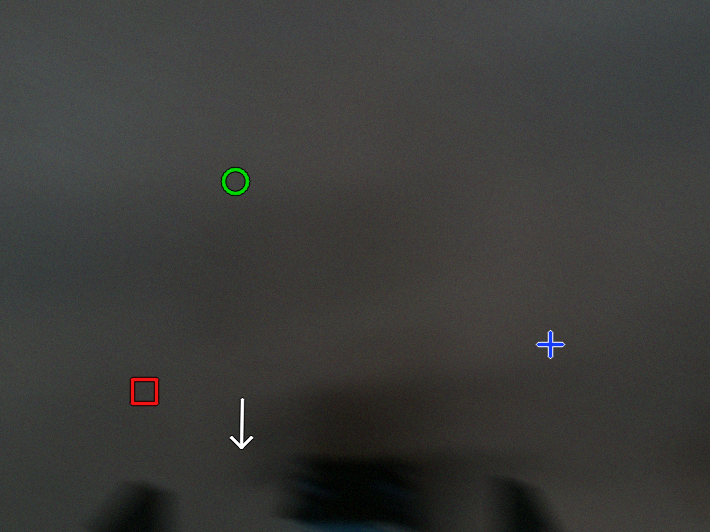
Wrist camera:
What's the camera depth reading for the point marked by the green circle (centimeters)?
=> 14.8
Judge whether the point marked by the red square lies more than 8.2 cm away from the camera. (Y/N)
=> Y
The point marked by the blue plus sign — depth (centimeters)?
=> 15.4
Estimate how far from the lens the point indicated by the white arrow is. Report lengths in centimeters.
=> 16.9
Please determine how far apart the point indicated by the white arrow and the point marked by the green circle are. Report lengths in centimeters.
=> 7.9
